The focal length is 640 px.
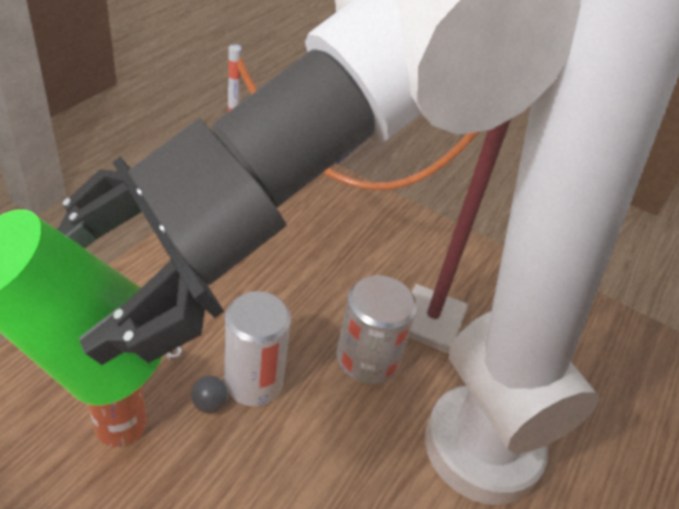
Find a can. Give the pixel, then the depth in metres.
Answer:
[375, 328], 0.679 metres

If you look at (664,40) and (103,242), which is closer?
(664,40)

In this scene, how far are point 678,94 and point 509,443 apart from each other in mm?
1834

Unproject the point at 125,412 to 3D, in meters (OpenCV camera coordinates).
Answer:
(-0.207, 0.153, 0.614)

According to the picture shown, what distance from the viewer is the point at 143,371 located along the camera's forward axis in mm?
334

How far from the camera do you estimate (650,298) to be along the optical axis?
2.019m

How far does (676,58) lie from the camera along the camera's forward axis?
0.329 metres

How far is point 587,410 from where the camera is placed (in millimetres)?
599

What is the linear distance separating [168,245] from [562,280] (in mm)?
277

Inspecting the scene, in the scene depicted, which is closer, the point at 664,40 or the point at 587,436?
the point at 664,40

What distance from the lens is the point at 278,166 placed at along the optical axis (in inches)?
12.16

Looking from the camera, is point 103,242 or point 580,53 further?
point 103,242

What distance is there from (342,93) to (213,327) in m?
0.521

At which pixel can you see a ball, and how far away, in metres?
(209, 394), 0.672 metres

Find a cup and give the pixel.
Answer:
[49,302]

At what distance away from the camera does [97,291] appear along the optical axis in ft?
0.996

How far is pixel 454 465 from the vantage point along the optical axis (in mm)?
660

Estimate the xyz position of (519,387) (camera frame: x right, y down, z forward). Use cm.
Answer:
(15.1, 11.2, 57.0)

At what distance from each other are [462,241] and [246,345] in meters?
0.264

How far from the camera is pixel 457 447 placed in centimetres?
67.3
